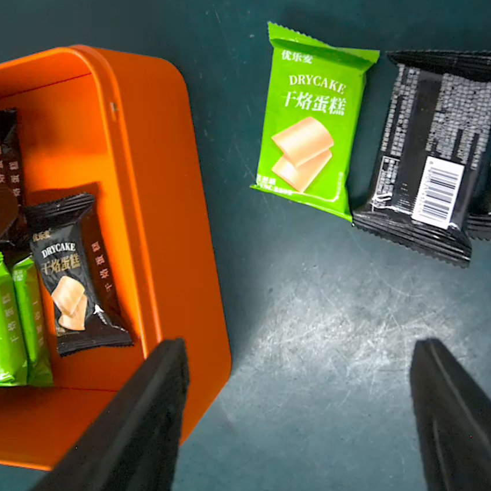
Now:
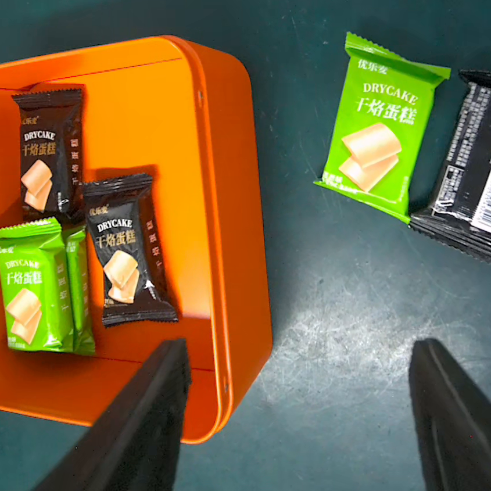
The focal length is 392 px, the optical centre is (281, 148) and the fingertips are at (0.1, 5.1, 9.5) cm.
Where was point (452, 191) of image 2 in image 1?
[390, 183]
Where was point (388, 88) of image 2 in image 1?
[315, 78]
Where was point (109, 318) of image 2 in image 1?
[63, 346]
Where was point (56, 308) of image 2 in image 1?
[4, 341]
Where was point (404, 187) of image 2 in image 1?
[340, 183]
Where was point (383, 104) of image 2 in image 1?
[311, 96]
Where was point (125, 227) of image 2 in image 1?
[69, 251]
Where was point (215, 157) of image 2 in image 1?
[133, 170]
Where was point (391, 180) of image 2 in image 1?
[326, 177]
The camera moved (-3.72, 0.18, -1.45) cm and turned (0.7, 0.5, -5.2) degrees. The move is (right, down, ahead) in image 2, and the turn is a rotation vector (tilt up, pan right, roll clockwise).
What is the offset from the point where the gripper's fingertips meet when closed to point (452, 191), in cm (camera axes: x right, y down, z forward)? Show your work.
In image 1: (390, 183)
Lens distortion: small
Corrected for the turn = (390, 183) rotated by (-0.7, -0.5, 5.2) degrees = (383, 197)
Parallax in x = 383 - 452 = -69 px
Pixels from centre = 383 - 281 = 102 px
Depth = (focal length · move right - pixels from centre · move ahead) / parallax = (392 · (-3.72) - 102 · (-1.45)) / (-69) = (-1458.24 - (-147.9)) / (-69) = -1310.34 / (-69) = 19.0 cm
Right of the camera = (x - centre x) · depth / focal length = (452 - 281) · 19.0 / 392 = 8.3 cm
Down from the camera = (y - centre y) · depth / focal length = (191 - 148) · 19.0 / 392 = 2.1 cm
From the fingertips = (right, down, depth) - fingertips = (8.3, 2.1, 19.0) - (0.1, 5.1, 9.5) = (8.2, -3.0, 9.5) cm
Would the fingertips close on that exact spot? no
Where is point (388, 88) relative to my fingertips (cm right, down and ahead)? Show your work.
In image 1: (315, 78)
Lens distortion: small
Corrected for the turn = (315, 78) rotated by (-0.7, -0.5, 5.2) degrees = (317, 86)
Parallax in x = 317 - 388 = -71 px
Pixels from centre = 317 - 281 = 36 px
Depth = (focal length · move right - pixels from centre · move ahead) / parallax = (392 · (-3.72) - 36 · (-1.45)) / (-71) = (-1458.24 - (-52.2)) / (-71) = -1406.04 / (-71) = 19.8 cm
Right of the camera ≈ 5.4 cm
Down from the camera ≈ -2.8 cm
From the fingertips = (right, down, depth) - fingertips = (5.4, -2.8, 19.8) - (0.1, 5.1, 9.5) = (5.3, -7.9, 10.3) cm
Would the fingertips close on that exact spot? no
